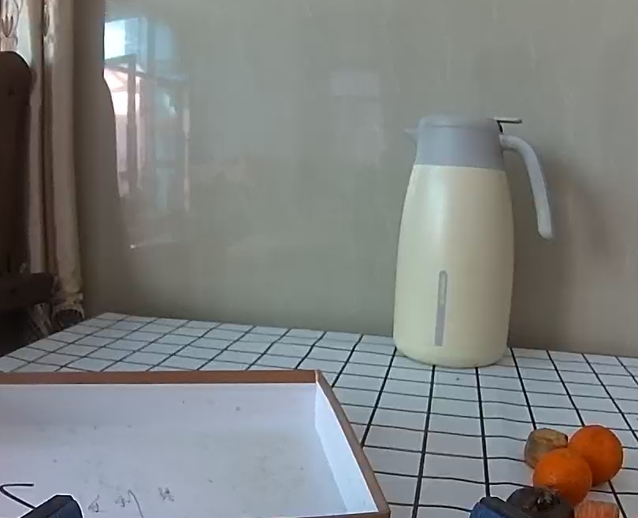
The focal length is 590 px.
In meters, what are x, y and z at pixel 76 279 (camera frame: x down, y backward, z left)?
(0.022, -0.839, 0.364)

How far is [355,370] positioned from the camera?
604 mm

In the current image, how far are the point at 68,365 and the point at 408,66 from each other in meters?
0.548

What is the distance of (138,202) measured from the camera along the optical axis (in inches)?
32.90

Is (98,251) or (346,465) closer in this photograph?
(346,465)

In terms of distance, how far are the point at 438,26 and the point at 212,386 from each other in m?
0.546

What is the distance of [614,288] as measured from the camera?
70.0 cm

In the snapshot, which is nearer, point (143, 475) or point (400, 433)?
point (143, 475)

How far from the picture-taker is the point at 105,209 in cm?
84.9

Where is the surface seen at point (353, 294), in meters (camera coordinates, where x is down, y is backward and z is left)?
(0.047, -0.778, -0.045)

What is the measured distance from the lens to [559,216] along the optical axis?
710mm

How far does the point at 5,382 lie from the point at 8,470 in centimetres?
9.2

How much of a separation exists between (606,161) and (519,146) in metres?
0.176

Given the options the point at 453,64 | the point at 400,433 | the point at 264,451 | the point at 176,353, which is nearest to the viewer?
the point at 264,451

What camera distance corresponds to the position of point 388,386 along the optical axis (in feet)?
1.843

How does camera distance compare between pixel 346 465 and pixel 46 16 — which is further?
pixel 46 16

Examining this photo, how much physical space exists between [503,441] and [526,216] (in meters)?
0.364

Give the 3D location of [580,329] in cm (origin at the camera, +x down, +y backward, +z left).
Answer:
(8.1, -71.4, -34.2)

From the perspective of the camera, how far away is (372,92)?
0.747 metres

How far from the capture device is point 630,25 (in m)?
0.660

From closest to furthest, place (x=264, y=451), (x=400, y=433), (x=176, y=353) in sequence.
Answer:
(x=264, y=451) < (x=400, y=433) < (x=176, y=353)

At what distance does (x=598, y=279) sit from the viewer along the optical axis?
704 mm

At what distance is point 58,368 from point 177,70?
45.6cm
